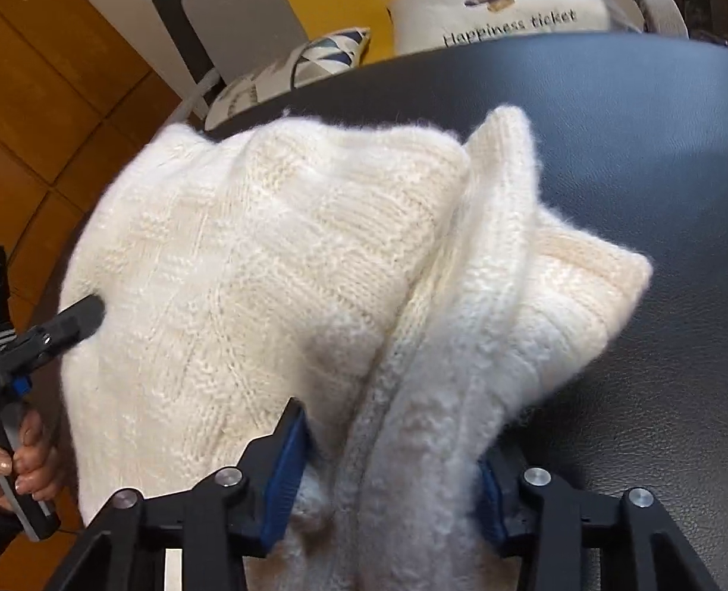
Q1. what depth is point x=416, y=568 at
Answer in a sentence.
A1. In camera coordinates, point x=416, y=568 has a depth of 7.6 centimeters.

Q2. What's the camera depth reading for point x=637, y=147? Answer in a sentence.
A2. Measured from the camera, point x=637, y=147 is 20.5 centimeters away.

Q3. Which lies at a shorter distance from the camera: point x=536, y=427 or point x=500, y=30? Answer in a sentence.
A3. Comparing how far point x=536, y=427 and point x=500, y=30 are from the camera, the nearer is point x=536, y=427.

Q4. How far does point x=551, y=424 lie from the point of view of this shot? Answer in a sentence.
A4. The range from the camera to point x=551, y=424 is 15.9 centimeters.

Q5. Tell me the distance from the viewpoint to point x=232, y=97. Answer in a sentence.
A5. Along the camera's viewing axis, point x=232, y=97 is 100.0 centimeters out.

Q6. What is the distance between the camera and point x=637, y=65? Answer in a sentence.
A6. In this image, the depth of point x=637, y=65 is roughly 23.9 centimeters.

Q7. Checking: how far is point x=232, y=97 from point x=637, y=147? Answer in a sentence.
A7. Measured in 3D, the distance from point x=232, y=97 to point x=637, y=147 is 113.6 centimeters.

